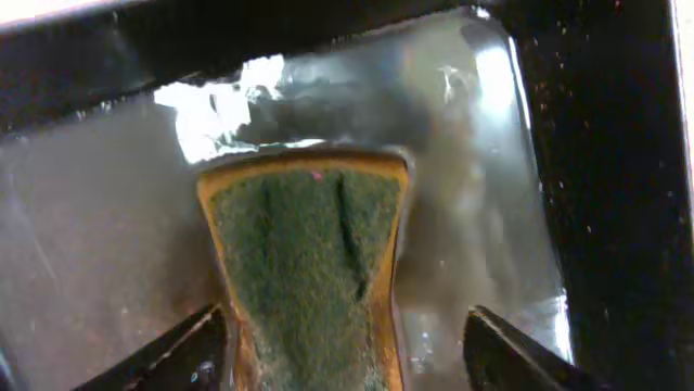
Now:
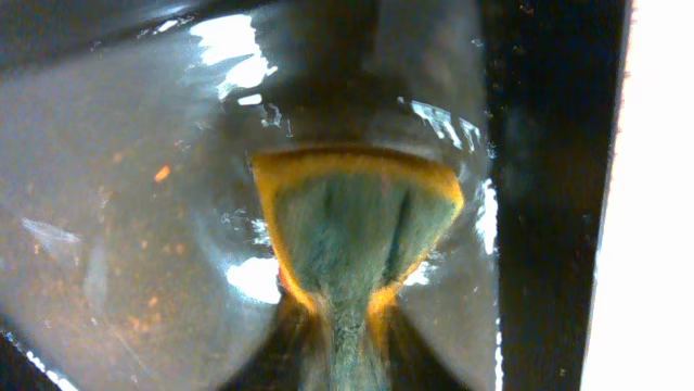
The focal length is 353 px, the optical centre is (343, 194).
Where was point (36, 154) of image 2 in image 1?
[105, 185]
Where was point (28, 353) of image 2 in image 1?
out of view
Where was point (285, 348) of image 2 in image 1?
on the gripper
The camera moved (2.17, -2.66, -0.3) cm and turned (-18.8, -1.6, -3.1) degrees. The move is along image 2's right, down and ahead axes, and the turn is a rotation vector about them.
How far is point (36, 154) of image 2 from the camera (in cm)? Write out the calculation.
In image 1: (105, 185)
Lens distortion: small
With the camera's turn undone = (105, 185) rotated by (18.8, 1.6, 3.1) degrees = (107, 51)
Shift in y = 51 - 154 = -103 px
Pixels from centre = 51 - 194 = -143 px
Depth = (focal length * move down - pixels from centre * move ahead) / shift = (353 * (-2.66) - (-143) * (-0.3)) / (-103) = (-938.98 - 42.9) / (-103) = -981.88 / (-103) = 9.5 cm
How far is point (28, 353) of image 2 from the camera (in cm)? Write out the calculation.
In image 1: out of view, so can't triangulate
Depth ≈ 12.6 cm
